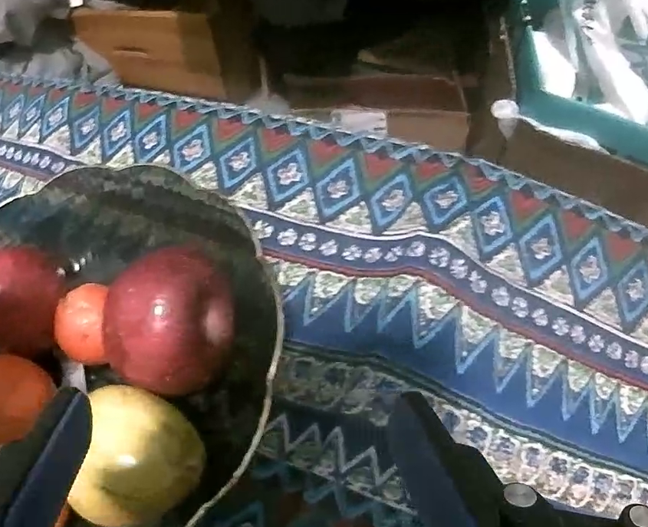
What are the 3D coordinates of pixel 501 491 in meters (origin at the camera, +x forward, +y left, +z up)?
(0.077, -0.035, -0.042)

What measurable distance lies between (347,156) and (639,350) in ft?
0.736

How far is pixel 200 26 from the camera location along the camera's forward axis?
686mm

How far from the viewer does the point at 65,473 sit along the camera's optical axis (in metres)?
0.082

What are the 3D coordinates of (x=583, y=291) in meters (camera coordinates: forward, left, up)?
(0.254, -0.157, -0.016)

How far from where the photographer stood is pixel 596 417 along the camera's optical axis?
0.739ft

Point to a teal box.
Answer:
[642,148]

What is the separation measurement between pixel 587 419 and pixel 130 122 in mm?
367

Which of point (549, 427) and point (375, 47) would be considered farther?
point (375, 47)

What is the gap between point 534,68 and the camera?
1.266 ft

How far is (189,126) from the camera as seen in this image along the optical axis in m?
0.322

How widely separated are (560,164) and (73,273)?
0.443 m

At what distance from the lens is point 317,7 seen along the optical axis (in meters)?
0.468

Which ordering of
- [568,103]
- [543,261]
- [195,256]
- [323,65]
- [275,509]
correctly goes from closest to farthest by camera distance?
[275,509], [195,256], [543,261], [568,103], [323,65]

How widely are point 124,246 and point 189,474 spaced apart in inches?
6.59

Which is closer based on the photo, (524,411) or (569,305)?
(524,411)

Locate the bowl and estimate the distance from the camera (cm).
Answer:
(258, 363), 21.6 cm

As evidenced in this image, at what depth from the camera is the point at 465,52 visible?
0.702m

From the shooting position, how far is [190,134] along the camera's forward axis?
32.0 centimetres
